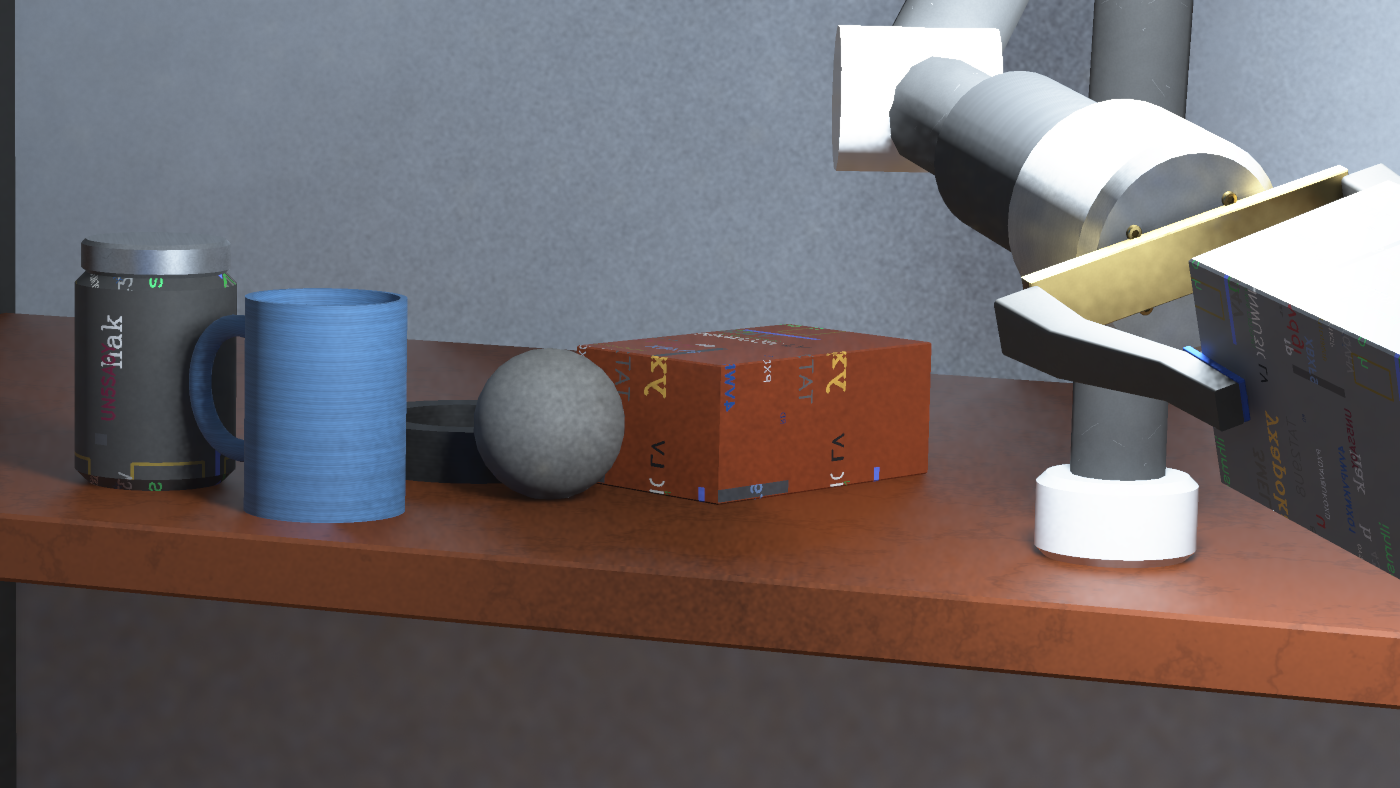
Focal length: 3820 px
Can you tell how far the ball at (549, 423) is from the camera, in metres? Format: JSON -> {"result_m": 1.69}
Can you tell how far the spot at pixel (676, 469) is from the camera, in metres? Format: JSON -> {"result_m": 1.74}
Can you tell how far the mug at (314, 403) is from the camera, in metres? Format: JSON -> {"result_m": 1.64}
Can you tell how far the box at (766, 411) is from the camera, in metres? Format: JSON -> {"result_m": 1.74}
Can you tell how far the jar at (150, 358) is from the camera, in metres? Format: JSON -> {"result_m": 1.71}
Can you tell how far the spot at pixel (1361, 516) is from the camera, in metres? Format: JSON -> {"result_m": 1.06}
